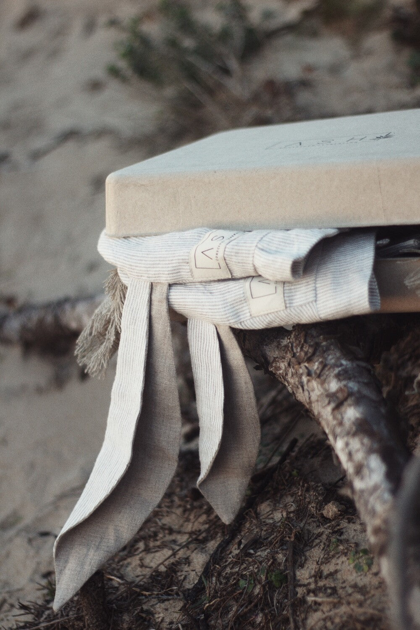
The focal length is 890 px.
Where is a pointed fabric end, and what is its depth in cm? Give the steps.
Pixel: (150, 447)
Edge pixels: (59, 606), (165, 286)
Apparent span = √((165 - 59)² + (606 - 286)²) = 337 px
True span ≈ 26.1 cm
Distance from the camera = focal length × true span / apparent span = 890 × 26.1 / 337 = 68.9 cm
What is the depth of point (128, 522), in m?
0.671
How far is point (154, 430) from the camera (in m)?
0.693
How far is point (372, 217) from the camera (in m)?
0.649
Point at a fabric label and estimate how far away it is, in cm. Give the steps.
Pixel: (211, 255)
Edge pixels: (199, 279), (224, 230)
Apparent span = √((224 - 199)² + (279 - 230)²) = 55 px
True span ≈ 4.1 cm
Distance from the camera = focal length × true span / apparent span = 890 × 4.1 / 55 = 66.3 cm
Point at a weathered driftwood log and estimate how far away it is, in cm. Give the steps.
Pixel: (340, 411)
Edge pixels: (293, 330), (386, 545)
Apparent span = √((386 - 293)² + (545 - 330)²) = 234 px
True span ≈ 16.0 cm
Distance from the camera = focal length × true span / apparent span = 890 × 16.0 / 234 = 60.9 cm
